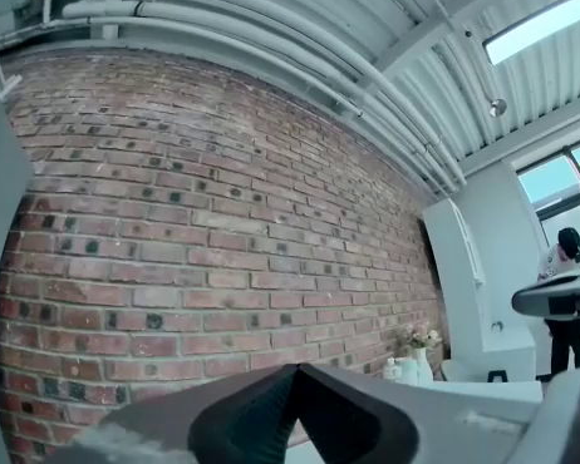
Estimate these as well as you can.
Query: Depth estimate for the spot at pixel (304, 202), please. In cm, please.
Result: 78 centimeters
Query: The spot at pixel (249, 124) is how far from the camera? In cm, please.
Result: 82 centimeters
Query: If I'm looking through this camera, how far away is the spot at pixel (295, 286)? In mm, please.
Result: 595 millimeters
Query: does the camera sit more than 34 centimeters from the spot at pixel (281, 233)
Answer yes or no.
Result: yes
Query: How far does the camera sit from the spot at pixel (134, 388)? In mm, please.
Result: 261 millimeters
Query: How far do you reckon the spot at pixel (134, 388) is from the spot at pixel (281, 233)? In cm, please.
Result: 61 centimeters
